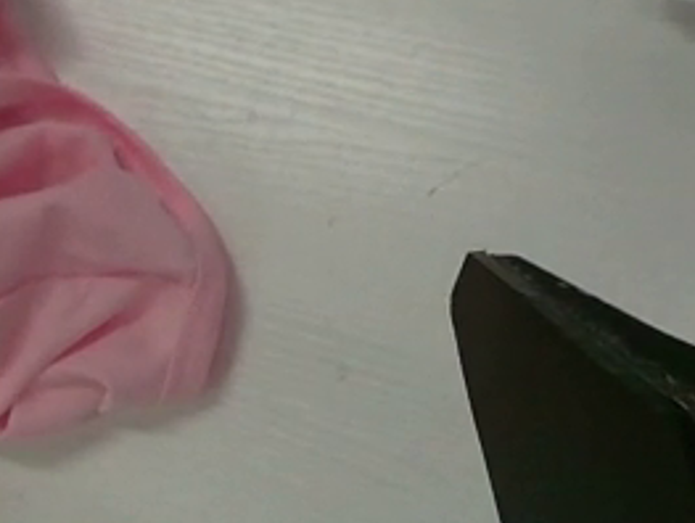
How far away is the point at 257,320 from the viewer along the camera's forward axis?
370 mm

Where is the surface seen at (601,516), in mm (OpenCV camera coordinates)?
(23, 24, 107)

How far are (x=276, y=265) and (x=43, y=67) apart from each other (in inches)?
4.87

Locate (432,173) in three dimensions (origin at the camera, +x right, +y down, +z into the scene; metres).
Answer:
(0.028, -0.031, 0.363)

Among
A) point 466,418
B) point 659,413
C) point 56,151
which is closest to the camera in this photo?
point 659,413

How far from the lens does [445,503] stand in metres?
0.35

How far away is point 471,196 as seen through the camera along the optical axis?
359mm

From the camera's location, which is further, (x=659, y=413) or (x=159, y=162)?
(x=159, y=162)

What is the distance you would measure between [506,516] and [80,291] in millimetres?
258

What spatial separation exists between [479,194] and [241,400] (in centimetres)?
10.7

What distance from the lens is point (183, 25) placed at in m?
0.39

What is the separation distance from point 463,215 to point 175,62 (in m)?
0.12

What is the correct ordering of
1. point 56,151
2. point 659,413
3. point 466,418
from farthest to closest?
point 56,151 > point 466,418 > point 659,413

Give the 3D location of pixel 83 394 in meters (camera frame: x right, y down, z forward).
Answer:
(-0.093, 0.047, 0.367)

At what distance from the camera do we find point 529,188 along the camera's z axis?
356 millimetres

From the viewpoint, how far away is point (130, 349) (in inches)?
14.52

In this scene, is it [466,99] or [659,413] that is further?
[466,99]

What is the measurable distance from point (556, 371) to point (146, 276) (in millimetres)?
274

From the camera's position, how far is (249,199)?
0.38 meters

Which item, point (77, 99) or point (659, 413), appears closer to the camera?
point (659, 413)

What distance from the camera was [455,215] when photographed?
36.0cm

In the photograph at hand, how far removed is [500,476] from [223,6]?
28.5 cm

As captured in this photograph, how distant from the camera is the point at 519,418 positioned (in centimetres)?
12.9
